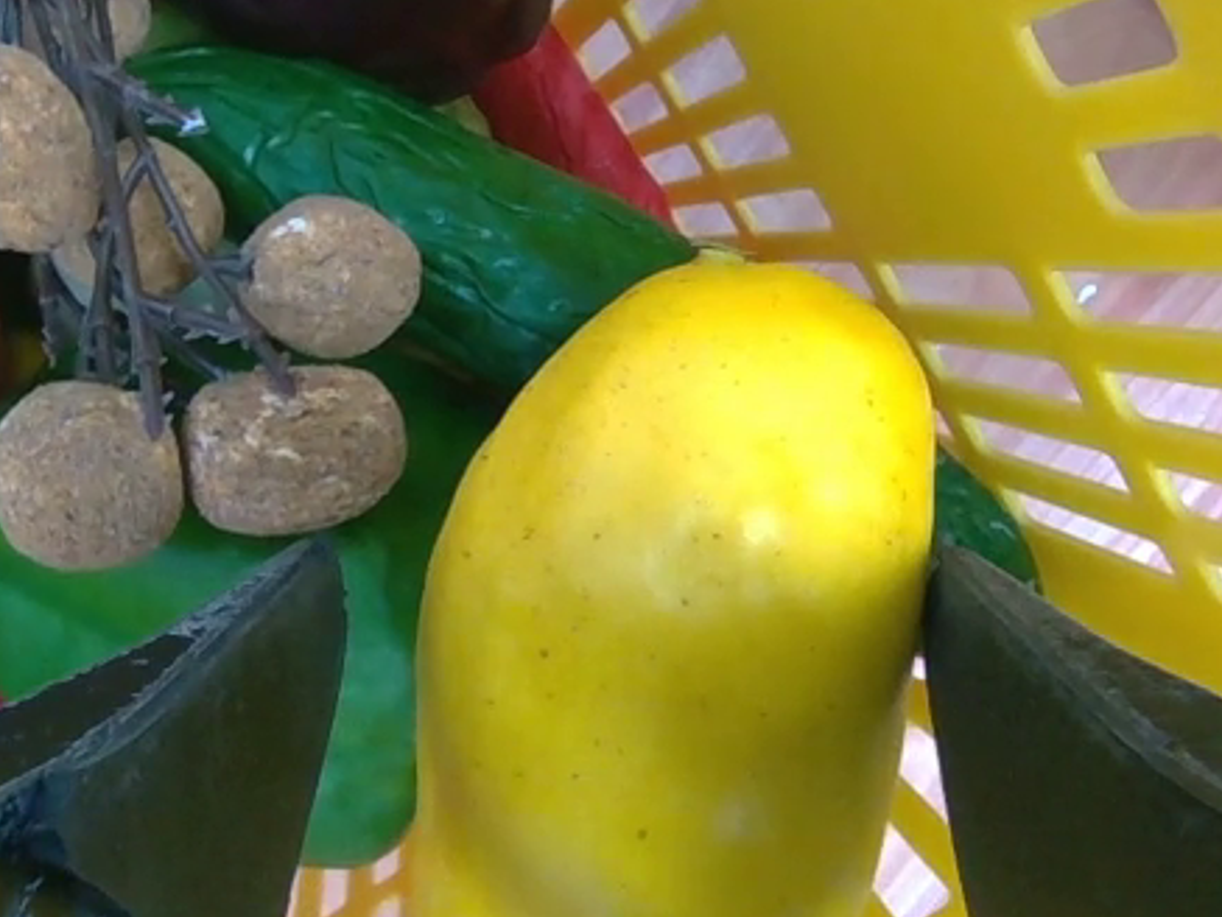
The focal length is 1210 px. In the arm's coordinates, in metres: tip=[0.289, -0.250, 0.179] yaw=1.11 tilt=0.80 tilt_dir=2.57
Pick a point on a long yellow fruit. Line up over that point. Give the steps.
Long yellow fruit: pixel (669, 666)
Where the gripper would land: (634, 563)
Offset right in the picture: about 0.001 m
Offset up in the picture: about -0.005 m
Picture right, in the arm's axes = (cos(yaw), sin(yaw)) = (cos(1.11), sin(1.11)) = (0.445, 0.896)
Picture up, in the arm's axes = (-sin(yaw), cos(yaw)) = (-0.896, 0.445)
Move = offset right * picture right + offset up * picture up = 0.001 * (0.445, 0.896) + (-0.005) * (-0.896, 0.445) = (0.005, -0.001) m
New position = tip + move = (0.289, -0.250) + (0.005, -0.001) = (0.294, -0.251) m
Distance to move = sqrt(0.005^2 + (-0.001)^2) = 0.005 m
Lined up already (within 0.02 m)? 0.005 < 0.02, so yes
